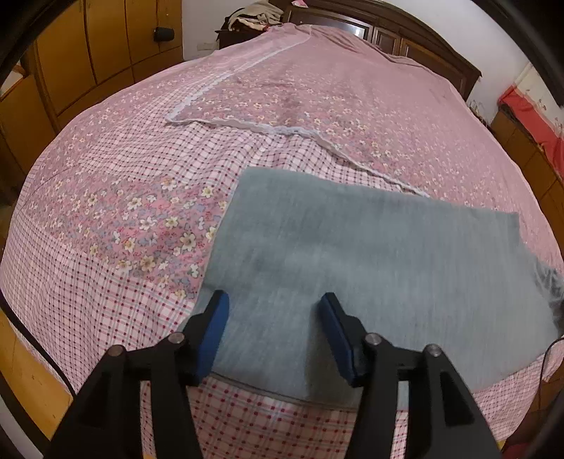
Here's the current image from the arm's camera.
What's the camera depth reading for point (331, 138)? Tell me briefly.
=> Maybe 20.1 centimeters.
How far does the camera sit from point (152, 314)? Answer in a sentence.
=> The camera is 10.6 centimeters from point (152, 314).
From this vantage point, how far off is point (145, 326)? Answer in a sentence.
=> Its depth is about 10.2 centimeters.
